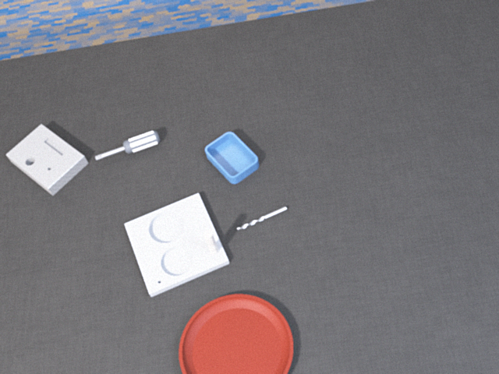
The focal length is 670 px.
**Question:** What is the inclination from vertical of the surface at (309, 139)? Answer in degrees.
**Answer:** 90 degrees

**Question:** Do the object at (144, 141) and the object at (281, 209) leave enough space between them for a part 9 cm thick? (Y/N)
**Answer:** Y

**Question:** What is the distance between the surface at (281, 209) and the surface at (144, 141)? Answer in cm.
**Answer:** 22 cm

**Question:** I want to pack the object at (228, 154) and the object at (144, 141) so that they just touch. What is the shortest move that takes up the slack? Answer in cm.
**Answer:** 7 cm

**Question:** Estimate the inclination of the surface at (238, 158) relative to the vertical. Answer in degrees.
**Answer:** 90 degrees

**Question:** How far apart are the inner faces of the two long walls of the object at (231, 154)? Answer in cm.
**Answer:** 4 cm

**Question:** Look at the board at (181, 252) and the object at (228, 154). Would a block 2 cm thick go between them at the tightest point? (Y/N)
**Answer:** Y

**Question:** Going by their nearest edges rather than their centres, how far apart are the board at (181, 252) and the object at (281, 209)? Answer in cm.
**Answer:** 3 cm

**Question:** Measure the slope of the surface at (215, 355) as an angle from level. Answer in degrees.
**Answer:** 0 degrees

